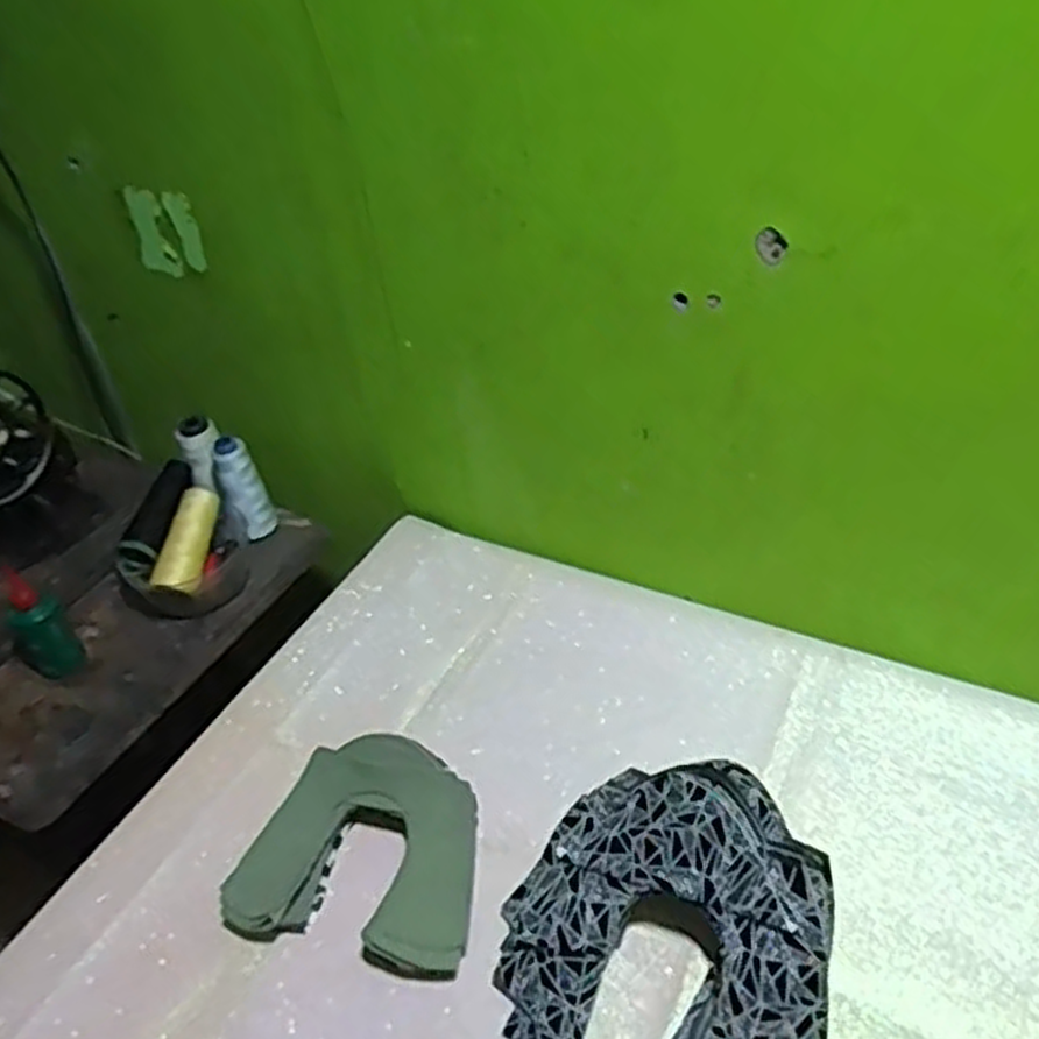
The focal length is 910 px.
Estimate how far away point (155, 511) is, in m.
0.884
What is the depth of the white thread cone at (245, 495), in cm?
92.9
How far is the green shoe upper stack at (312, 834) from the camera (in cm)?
64.0
